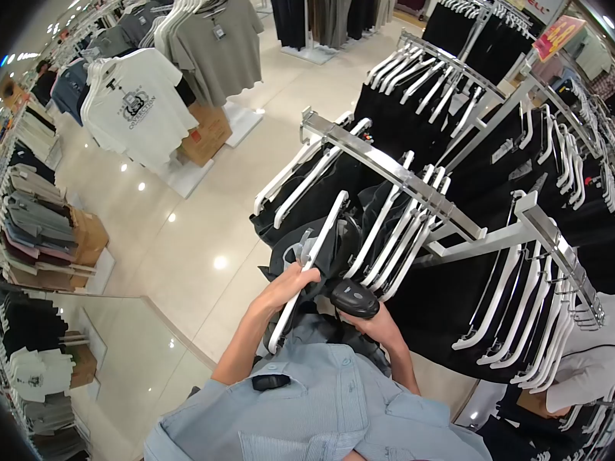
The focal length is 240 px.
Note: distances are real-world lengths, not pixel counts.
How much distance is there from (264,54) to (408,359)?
2.965m

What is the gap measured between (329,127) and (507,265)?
40.0 centimetres

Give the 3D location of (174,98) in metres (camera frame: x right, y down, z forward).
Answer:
(-0.733, -0.711, 0.993)

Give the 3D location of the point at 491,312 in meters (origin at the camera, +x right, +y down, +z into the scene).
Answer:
(0.284, 0.129, 0.270)

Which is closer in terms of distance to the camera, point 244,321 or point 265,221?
point 244,321

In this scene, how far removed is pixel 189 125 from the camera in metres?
1.257

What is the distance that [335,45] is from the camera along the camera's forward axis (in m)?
1.799

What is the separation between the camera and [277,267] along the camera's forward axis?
0.566 m

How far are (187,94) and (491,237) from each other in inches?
65.02

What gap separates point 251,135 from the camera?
191.5cm

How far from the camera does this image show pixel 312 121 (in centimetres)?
42.5

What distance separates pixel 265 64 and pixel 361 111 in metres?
2.164

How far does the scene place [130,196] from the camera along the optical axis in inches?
90.00

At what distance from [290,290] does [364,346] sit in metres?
0.268

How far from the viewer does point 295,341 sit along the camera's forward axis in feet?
1.656

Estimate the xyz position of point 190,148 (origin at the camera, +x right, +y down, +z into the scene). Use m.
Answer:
(-0.893, -0.620, 1.572)

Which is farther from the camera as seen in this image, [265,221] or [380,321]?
[265,221]

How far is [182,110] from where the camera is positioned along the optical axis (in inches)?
43.19

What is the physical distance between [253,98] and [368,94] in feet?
5.621

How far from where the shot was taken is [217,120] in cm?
159.4
